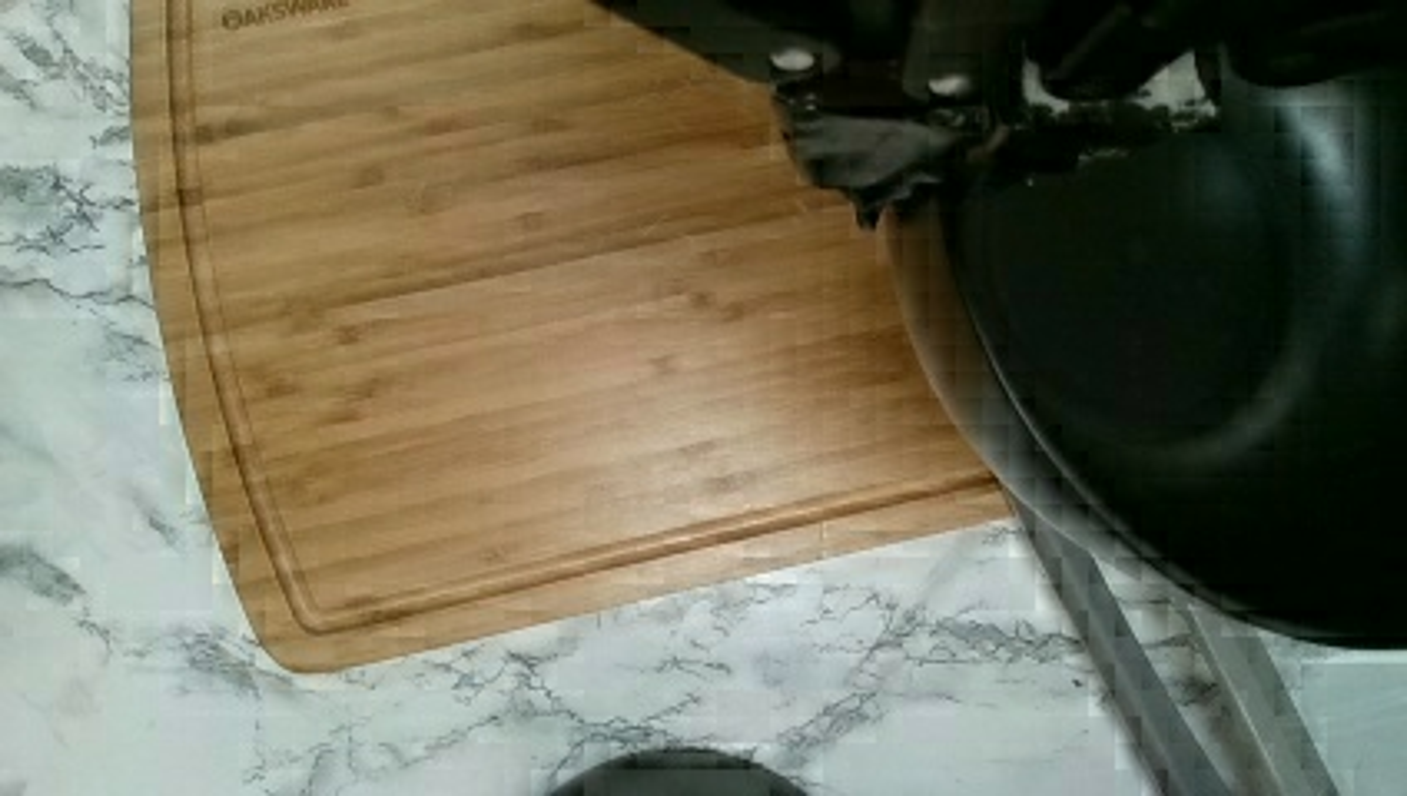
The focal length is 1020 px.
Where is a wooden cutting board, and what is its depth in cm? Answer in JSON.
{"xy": [555, 396], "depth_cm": 39.8}
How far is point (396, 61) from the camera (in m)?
0.401
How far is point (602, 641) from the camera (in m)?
0.413
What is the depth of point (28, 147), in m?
0.413
